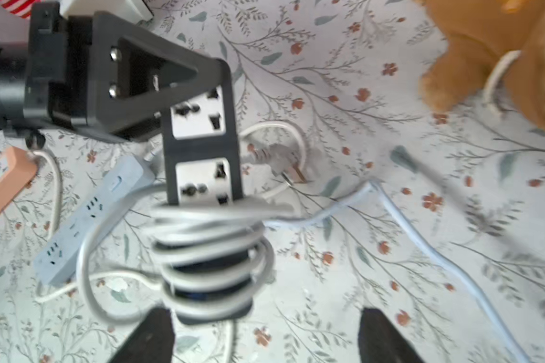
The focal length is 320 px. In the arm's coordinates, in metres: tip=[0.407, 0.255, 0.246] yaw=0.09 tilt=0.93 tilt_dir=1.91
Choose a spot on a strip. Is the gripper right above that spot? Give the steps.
Strip: pixel (200, 168)
Going straight down, the gripper lands at: (345, 311)
Gap right in the picture ≈ -0.065 m
Gap up in the picture ≈ 0.079 m
Picture right, in the arm's axes = (cos(yaw), sin(yaw)) = (cos(0.09), sin(0.09)) = (0.996, 0.090)
Picture up, in the arm's axes = (-sin(yaw), cos(yaw)) = (-0.090, 0.996)
Move = gap right × picture right + gap up × picture up = -0.065 × (0.996, 0.090) + 0.079 × (-0.090, 0.996) = (-0.072, 0.073) m
Target = tip + move = (0.407, 0.255) + (-0.072, 0.073) = (0.335, 0.328) m
Distance to move = √((-0.072)² + 0.073²) = 0.103 m
Lined up (within 0.02 m)? 0.103 ≥ 0.02, so no
